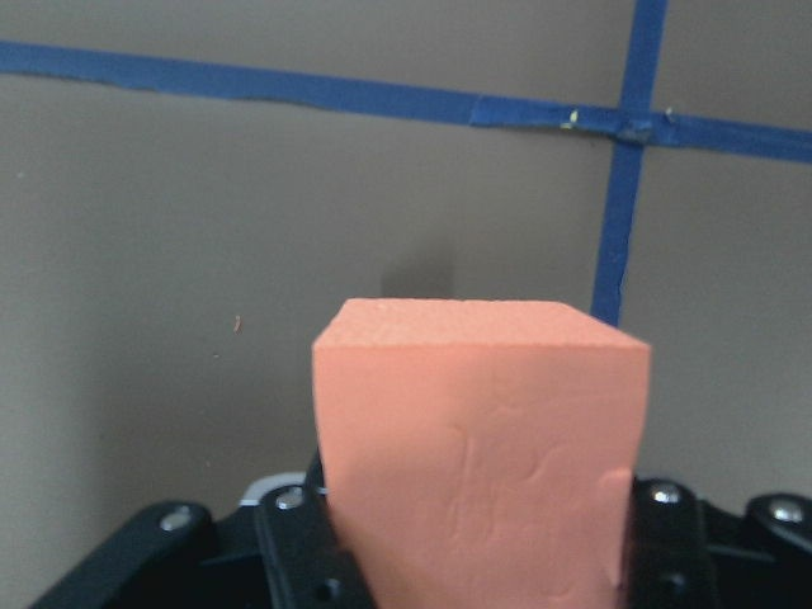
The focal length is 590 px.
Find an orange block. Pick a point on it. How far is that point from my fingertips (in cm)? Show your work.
Where the fingertips would meet: pixel (458, 446), depth ≈ 15.9 cm
Orange block: pixel (480, 424), depth ≈ 11.0 cm
Forward = object depth - fingertip depth = 11.0 - 15.9 = -4.9 cm
Right of the fingertips ≈ 0.0 cm
Down from the fingertips ≈ -1.6 cm
Straight-line distance = √(forward² + right² + down²) = √((-4.9)² + 0.0² + (-1.6)²) = 5.2 cm
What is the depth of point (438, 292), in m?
0.19
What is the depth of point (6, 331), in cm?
18.3
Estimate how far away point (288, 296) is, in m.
0.19
